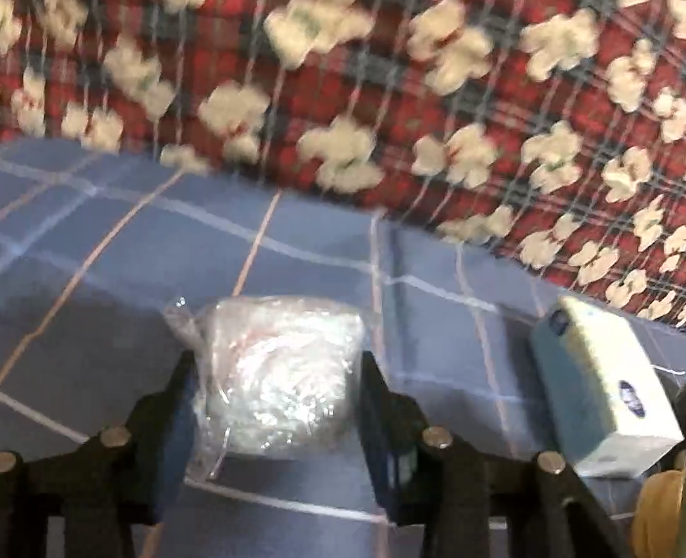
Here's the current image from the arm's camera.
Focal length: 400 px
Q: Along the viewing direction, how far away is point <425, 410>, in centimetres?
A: About 20.7cm from the camera.
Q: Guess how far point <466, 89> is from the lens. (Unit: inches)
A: Somewhere near 11.2in.
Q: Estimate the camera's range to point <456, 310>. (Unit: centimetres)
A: About 29.8cm.
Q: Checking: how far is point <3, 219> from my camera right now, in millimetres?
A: Roughly 193mm from the viewpoint.
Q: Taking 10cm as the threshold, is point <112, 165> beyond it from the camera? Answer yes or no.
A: yes
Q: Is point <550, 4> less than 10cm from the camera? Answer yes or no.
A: no
